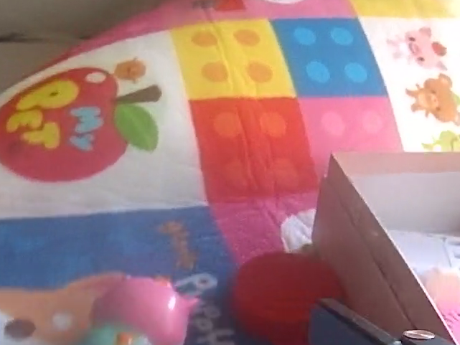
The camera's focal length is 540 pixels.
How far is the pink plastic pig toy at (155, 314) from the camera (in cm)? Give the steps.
Actual size ~ 4.4 cm
Endpoints: (106, 292), (186, 328)
Size in the image = sqrt((186 - 106)**2 + (328 - 292)**2) = 88 px
Depth = focal length * actual size / size in the image = 540 * 4.4 / 88 = 27.0 cm
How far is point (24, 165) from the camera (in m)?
0.399
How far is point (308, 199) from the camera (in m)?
0.410
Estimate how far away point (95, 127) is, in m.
0.421
